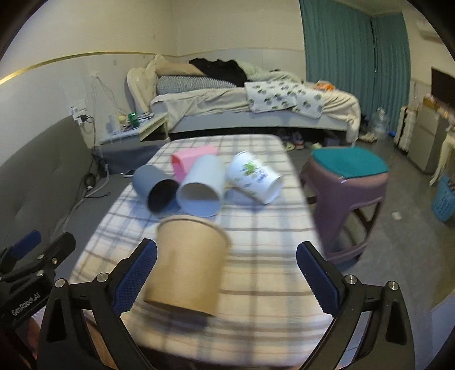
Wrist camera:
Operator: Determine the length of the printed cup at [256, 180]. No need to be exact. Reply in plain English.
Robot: Tip to tip, the printed cup at [256, 180] measures about 4 in.
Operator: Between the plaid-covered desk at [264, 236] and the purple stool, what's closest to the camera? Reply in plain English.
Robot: Between the plaid-covered desk and the purple stool, the one that comes first in depth is the plaid-covered desk.
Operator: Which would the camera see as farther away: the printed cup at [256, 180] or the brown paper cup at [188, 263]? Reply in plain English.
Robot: Looking at the printed cup at [256, 180] and the brown paper cup at [188, 263], the one further back is the printed cup.
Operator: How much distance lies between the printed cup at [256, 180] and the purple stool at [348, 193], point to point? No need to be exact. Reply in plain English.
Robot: The segment joining the printed cup at [256, 180] and the purple stool has a length of 13 in.
